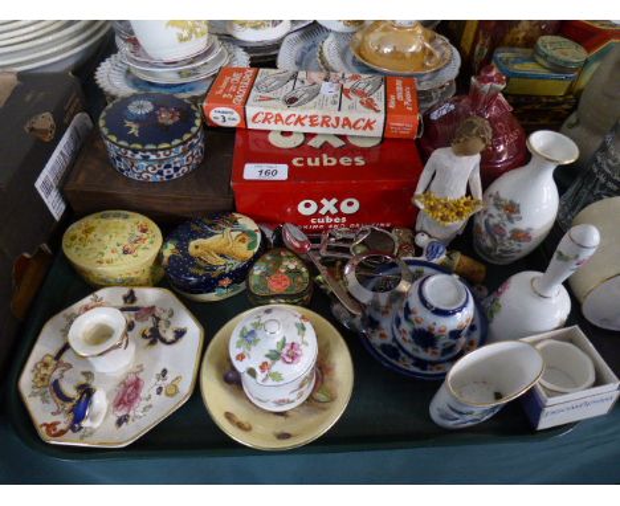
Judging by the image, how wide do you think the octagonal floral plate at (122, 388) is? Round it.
17cm.
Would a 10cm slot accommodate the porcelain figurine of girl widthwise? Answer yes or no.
Yes.
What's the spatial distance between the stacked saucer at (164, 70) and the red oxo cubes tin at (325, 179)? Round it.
21cm.
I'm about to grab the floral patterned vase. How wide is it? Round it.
6cm.
